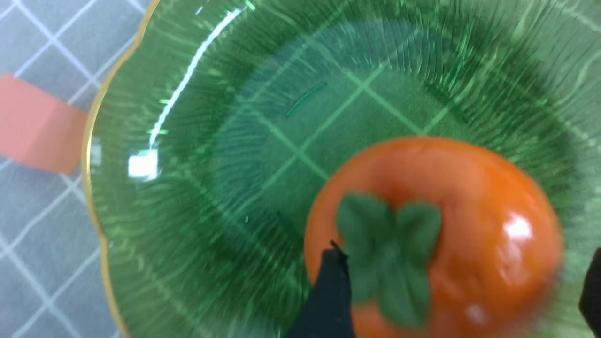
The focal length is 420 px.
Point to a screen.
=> screen not found
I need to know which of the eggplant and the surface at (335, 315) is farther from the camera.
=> no eggplant visible
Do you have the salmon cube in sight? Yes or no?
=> yes
